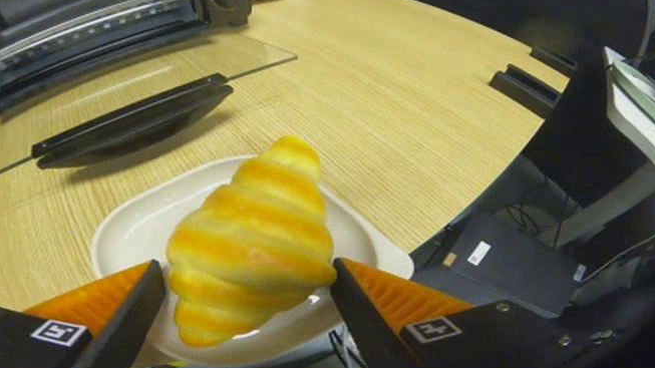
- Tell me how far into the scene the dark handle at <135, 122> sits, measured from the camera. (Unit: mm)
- roughly 183 mm
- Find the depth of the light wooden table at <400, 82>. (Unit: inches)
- roughly 11.9 in
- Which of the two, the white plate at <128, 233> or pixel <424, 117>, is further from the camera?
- pixel <424, 117>
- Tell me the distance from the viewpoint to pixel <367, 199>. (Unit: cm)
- roughly 21.6 cm
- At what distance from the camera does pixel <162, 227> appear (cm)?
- roughly 17.6 cm
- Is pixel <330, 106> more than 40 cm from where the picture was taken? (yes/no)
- no
